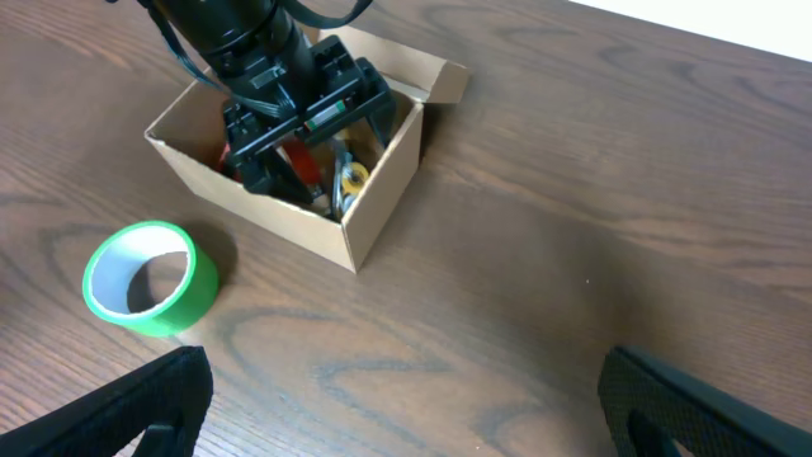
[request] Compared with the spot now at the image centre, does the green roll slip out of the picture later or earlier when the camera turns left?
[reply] later
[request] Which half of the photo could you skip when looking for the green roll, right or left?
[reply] right
